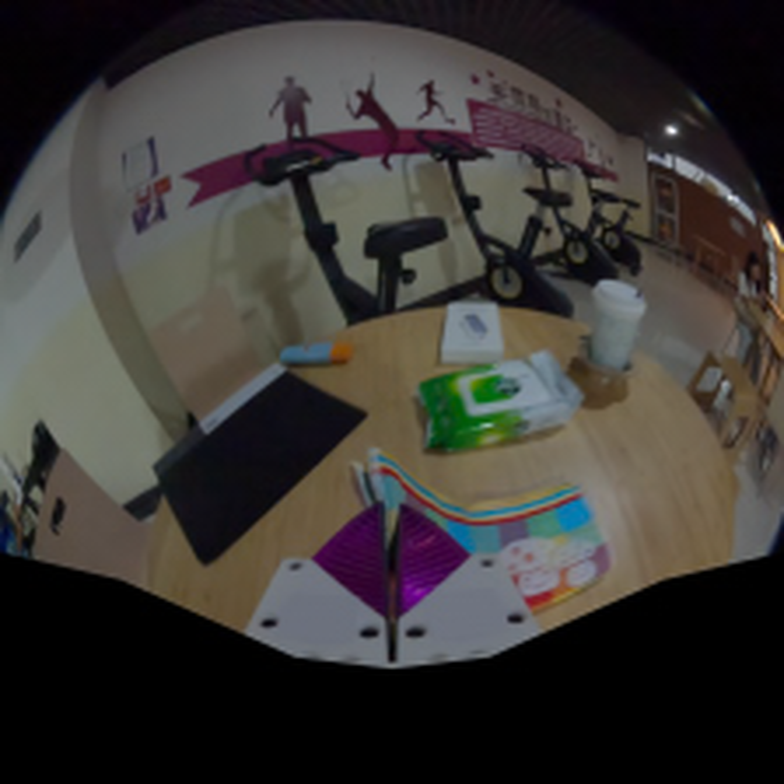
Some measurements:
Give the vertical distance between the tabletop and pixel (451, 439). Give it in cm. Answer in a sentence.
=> Measured up from the tabletop, pixel (451, 439) is at 1.7 cm.
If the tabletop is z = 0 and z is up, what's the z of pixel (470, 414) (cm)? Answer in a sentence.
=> Pixel (470, 414) is 3.3 cm above the tabletop.
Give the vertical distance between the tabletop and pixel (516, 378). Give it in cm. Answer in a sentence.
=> Pixel (516, 378) is 4.3 cm above the tabletop.
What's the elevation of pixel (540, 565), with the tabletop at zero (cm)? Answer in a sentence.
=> Pixel (540, 565) is 1.5 cm above the tabletop.
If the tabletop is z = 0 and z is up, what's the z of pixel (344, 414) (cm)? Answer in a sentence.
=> Measured up from the tabletop, pixel (344, 414) is at 0.0 cm.
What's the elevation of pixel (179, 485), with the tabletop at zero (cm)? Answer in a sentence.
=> Pixel (179, 485) is 1.5 cm above the tabletop.
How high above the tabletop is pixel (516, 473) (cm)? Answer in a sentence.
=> Measured up from the tabletop, pixel (516, 473) is at 0.0 cm.
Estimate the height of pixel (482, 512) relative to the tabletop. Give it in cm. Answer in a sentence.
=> Pixel (482, 512) is 1.7 cm above the tabletop.
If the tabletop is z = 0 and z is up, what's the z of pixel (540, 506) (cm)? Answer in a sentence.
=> Measured up from the tabletop, pixel (540, 506) is at 1.6 cm.
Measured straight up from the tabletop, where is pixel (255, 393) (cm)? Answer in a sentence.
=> Measured up from the tabletop, pixel (255, 393) is at 1.7 cm.
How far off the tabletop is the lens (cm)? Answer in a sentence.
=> The lens's height over the tabletop is 30.5 cm.
